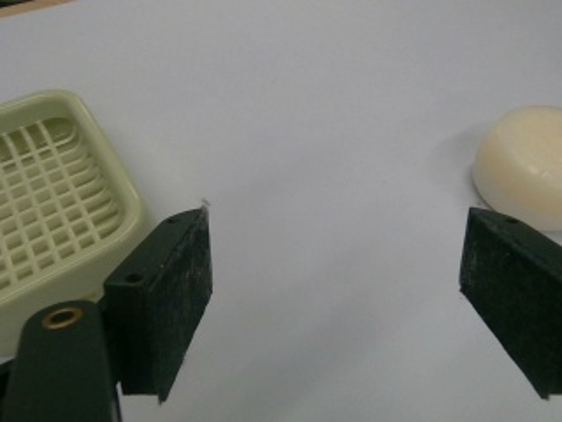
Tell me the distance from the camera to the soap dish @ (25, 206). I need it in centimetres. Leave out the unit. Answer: 18.8
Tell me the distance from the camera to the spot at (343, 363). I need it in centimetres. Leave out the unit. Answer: 15.3
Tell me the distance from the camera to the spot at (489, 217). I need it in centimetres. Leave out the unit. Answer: 9.0
